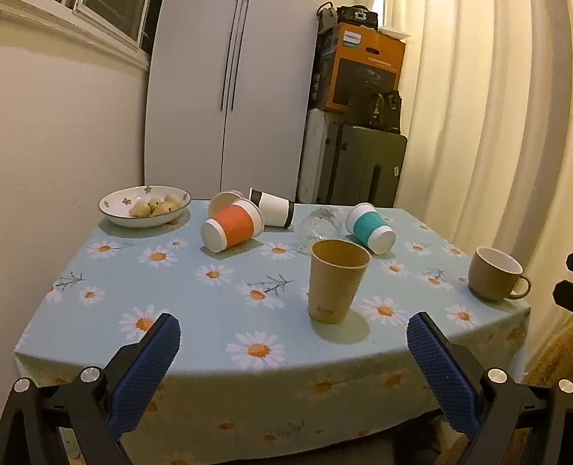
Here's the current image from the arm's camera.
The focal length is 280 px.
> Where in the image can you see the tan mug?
(495, 273)
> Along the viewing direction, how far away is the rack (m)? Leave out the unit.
can't see any rack
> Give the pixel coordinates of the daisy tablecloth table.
(183, 297)
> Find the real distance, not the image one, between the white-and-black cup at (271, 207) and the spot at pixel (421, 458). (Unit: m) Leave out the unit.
0.637
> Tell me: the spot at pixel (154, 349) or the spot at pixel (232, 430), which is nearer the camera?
spot at pixel (154, 349)
